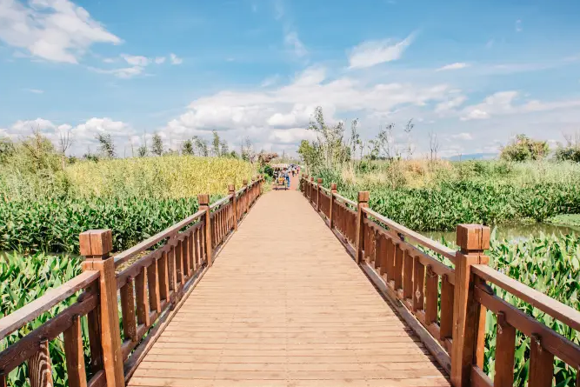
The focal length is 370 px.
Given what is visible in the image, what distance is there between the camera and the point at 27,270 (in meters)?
4.75

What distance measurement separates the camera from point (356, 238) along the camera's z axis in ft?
20.9

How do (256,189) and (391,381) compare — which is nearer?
(391,381)

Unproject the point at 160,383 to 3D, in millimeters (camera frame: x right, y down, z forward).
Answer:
(-998, 1459, 2807)

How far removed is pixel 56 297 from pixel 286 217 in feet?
31.9

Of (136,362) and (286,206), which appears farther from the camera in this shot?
(286,206)

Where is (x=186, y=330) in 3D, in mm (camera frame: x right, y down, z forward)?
(-1068, 1407, 3781)

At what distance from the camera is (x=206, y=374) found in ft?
9.66

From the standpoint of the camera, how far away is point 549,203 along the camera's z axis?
51.1ft

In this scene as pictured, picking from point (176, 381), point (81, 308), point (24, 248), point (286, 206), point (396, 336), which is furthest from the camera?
point (286, 206)

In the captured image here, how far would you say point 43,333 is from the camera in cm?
187

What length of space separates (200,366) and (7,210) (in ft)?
35.0

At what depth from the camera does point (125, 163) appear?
1487cm

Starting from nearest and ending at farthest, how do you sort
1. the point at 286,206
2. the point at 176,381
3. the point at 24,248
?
the point at 176,381, the point at 24,248, the point at 286,206

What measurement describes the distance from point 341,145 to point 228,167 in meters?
7.06

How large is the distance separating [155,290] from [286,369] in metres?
1.50

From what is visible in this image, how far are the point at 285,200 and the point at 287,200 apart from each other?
78 mm

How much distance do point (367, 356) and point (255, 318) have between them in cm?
136

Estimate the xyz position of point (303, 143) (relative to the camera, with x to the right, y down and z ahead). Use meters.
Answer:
(2.18, -8.03, 61.46)

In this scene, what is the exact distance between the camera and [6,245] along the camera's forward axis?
10.2 meters

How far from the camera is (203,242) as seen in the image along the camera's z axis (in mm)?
5906

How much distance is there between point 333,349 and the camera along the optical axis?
3.40 m

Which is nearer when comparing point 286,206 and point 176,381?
point 176,381
